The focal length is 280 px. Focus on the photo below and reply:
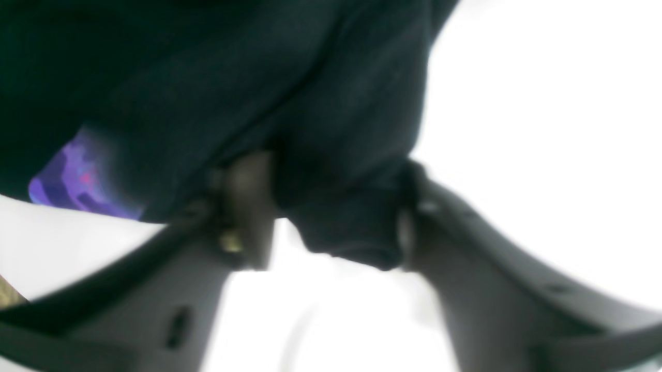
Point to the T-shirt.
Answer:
(207, 77)

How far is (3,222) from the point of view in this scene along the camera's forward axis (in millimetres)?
224
